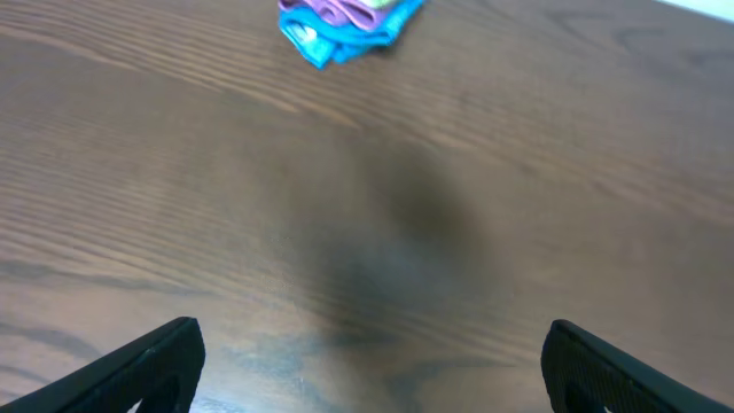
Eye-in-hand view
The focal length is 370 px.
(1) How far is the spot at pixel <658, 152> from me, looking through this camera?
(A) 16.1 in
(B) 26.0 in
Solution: A
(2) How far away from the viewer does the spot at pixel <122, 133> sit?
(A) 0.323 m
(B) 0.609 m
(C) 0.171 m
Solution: A
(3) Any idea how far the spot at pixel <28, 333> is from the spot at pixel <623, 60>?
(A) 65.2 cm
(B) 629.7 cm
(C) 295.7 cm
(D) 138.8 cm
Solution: A
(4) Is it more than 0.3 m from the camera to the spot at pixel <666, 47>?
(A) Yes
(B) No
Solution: A
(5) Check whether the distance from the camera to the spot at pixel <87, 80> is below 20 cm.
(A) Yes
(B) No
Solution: B
